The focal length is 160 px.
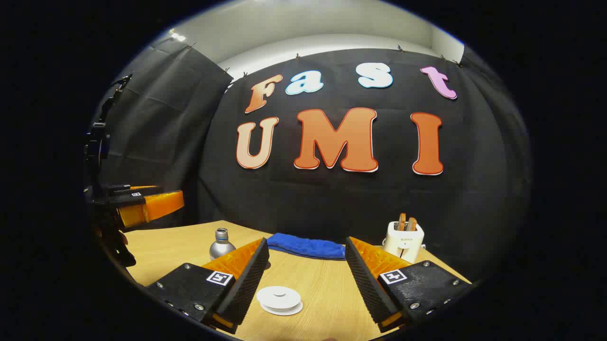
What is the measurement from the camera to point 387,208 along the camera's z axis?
57.6 cm

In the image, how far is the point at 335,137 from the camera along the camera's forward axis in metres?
0.617

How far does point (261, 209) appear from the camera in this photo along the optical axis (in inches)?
32.23

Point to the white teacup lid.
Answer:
(280, 299)

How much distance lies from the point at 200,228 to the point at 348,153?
0.942 meters

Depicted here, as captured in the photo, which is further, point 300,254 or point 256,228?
point 256,228

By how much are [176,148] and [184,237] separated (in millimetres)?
634

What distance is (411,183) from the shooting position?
1.698 ft

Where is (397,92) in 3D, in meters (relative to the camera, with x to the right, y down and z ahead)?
(0.419, -0.466, 0.474)

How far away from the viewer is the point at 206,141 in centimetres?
98.3

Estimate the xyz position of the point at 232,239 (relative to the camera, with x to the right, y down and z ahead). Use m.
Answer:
(-0.363, 0.320, 0.709)

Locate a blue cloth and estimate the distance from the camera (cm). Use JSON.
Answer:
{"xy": [306, 247], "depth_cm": 65.6}

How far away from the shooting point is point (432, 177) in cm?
47.2

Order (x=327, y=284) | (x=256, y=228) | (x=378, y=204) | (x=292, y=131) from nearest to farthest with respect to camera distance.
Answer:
(x=327, y=284), (x=378, y=204), (x=292, y=131), (x=256, y=228)

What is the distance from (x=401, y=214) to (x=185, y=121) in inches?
53.08

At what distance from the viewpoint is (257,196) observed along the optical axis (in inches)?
32.29

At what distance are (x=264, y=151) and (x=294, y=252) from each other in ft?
1.897

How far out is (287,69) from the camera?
27.28 inches

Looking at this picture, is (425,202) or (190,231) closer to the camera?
(425,202)
